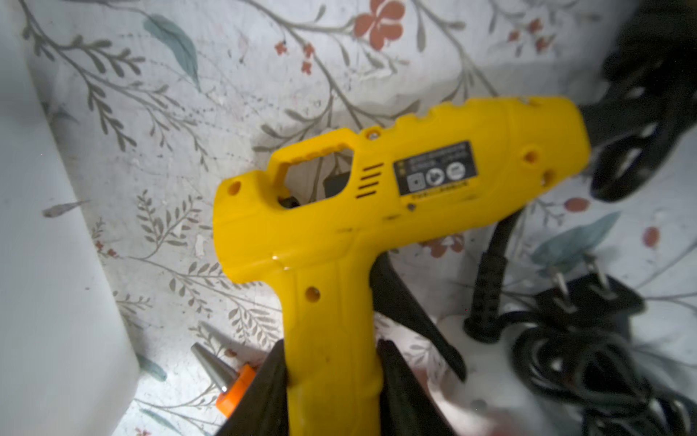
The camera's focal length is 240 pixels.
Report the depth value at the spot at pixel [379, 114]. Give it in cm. about 9.0 centimeters
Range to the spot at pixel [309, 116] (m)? about 0.092 meters
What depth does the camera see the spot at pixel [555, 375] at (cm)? about 8.4 centimeters
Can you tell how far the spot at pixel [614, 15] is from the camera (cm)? about 7.5 centimeters
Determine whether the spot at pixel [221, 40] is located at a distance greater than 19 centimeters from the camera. no
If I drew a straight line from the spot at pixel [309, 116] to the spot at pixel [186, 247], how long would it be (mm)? about 80 millimeters
